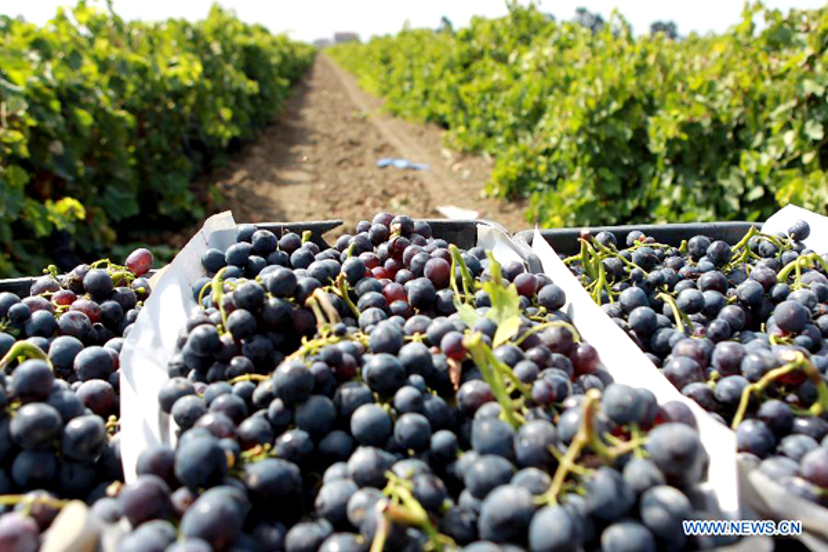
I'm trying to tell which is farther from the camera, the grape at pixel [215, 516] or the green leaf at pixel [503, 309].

the green leaf

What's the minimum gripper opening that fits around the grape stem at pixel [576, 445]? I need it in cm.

0.4 centimetres

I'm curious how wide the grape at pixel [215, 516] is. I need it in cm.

1.7 centimetres

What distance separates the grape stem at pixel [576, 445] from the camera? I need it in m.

0.254 metres

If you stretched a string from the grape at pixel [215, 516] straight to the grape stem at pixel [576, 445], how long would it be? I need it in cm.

11.6 centimetres

